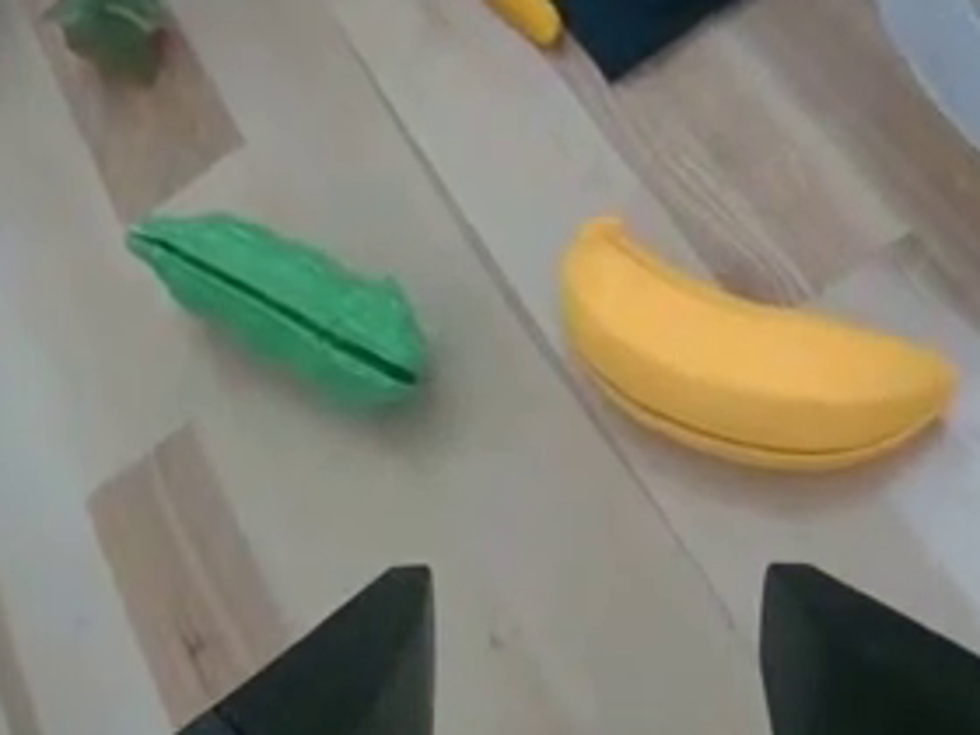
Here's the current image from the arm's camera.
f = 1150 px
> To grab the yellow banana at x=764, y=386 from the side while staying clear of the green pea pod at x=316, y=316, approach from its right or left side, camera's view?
Right
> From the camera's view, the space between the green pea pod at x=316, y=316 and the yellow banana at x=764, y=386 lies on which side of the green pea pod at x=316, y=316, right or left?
Right
